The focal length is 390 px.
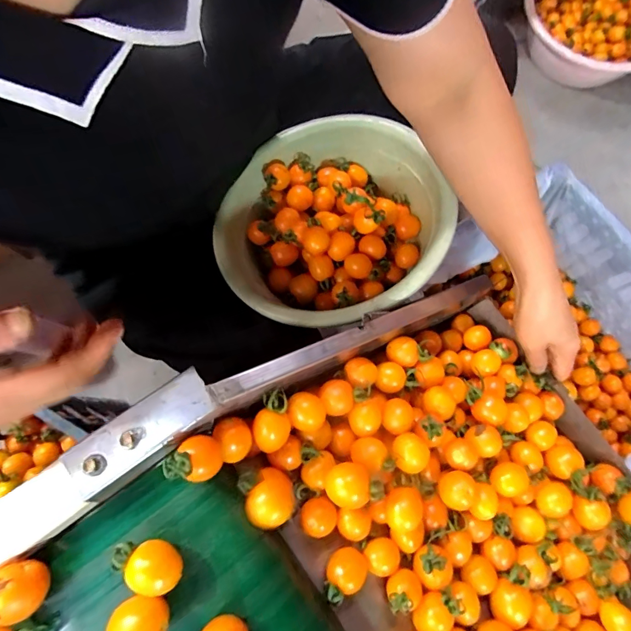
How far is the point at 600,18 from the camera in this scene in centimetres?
93.7

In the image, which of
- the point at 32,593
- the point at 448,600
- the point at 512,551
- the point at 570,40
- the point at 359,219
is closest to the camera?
the point at 32,593

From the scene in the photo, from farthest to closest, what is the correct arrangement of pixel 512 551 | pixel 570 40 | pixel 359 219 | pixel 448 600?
pixel 570 40
pixel 359 219
pixel 512 551
pixel 448 600

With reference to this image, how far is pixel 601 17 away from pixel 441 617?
1322 millimetres

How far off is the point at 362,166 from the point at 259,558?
438mm

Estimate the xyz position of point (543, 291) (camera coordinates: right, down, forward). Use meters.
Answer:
(0.212, -0.023, 0.351)

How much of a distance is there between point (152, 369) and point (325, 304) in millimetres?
519

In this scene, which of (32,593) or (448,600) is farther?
(448,600)

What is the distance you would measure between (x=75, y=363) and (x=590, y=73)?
1211 mm

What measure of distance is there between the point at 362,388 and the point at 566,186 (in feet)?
1.636

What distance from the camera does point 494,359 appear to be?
1.327 feet

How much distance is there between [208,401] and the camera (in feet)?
0.885

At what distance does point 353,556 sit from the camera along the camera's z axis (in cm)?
30.7

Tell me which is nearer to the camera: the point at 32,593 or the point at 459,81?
the point at 32,593

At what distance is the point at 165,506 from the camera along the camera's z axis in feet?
0.909

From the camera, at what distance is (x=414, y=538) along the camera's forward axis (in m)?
0.321

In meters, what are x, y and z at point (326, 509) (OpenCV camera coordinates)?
(0.010, 0.155, 0.313)

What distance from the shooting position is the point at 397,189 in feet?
1.610

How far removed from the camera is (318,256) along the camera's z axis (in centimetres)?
44.2

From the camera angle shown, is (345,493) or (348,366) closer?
(345,493)

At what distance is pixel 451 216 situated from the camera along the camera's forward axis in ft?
1.270

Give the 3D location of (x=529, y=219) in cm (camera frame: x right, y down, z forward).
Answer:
(19.0, -8.5, 33.5)

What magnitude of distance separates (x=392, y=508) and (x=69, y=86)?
0.352 m
